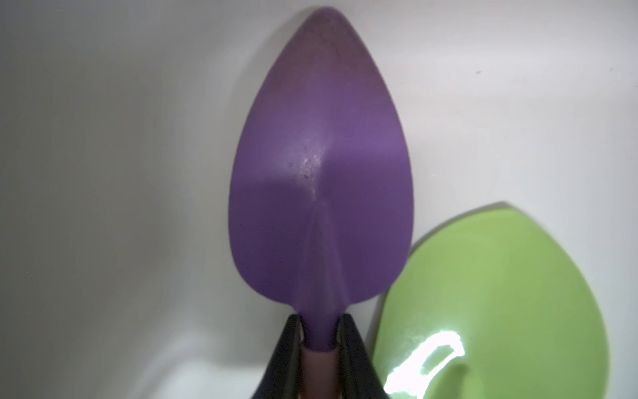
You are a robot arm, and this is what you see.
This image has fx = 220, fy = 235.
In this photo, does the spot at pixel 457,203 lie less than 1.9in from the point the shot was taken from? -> no
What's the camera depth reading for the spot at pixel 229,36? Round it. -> 4in
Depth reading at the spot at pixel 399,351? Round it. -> 4in
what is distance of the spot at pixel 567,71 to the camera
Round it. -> 3in
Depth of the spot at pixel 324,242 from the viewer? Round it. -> 3in
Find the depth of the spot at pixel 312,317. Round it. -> 3in
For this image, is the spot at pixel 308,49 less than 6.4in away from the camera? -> yes
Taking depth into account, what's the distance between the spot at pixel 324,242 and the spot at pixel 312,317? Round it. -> 1in
